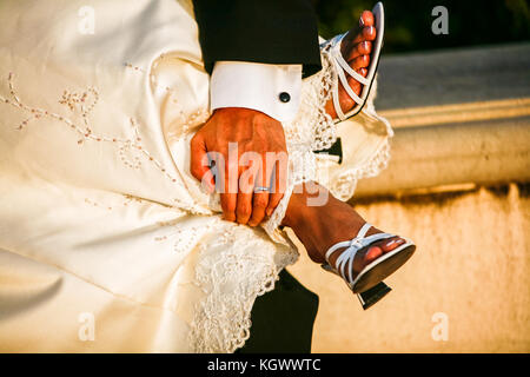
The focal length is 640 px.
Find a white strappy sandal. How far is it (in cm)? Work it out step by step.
Location: (373, 269)
Opposite edges: (326, 270), (415, 249)
Span in the image = sqrt((415 - 326)^2 + (270 - 249)^2) = 91 px
Physical span ≈ 10.4 cm
Distance from the camera = focal length * physical span / span in the image = 640 * 10.4 / 91 = 73.1 cm
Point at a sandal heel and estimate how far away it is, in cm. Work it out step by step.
Location: (373, 295)
Opposite edges: (360, 303), (389, 286)
Span in the image = sqrt((389 - 360)^2 + (303 - 286)^2) = 34 px
Physical span ≈ 4.0 cm
Distance from the camera = focal length * physical span / span in the image = 640 * 4.0 / 34 = 75.3 cm
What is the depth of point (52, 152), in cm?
78.3
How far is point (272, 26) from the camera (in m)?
0.804
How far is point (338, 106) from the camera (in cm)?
82.5
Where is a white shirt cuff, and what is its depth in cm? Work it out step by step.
Location: (257, 87)
Opposite edges: (210, 81), (299, 93)
Span in the image = sqrt((299 - 210)^2 + (93 - 81)^2) = 90 px
Physical span ≈ 11.4 cm
Distance from the camera = focal length * physical span / span in the image = 640 * 11.4 / 90 = 81.1 cm
